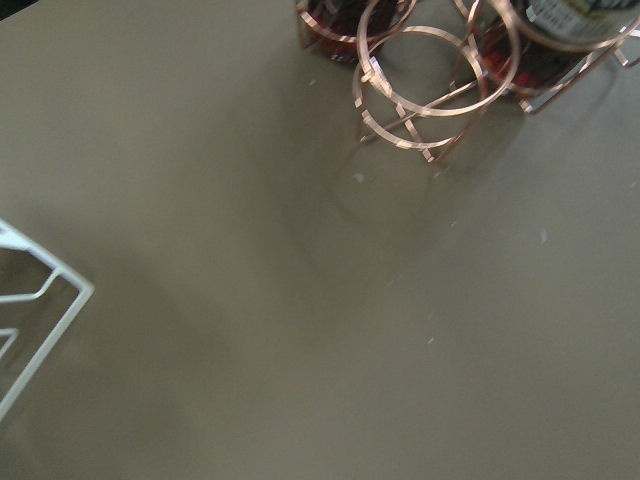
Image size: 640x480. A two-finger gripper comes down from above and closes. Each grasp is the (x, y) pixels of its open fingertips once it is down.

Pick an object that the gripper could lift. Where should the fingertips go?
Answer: [[377, 152], [396, 123]]

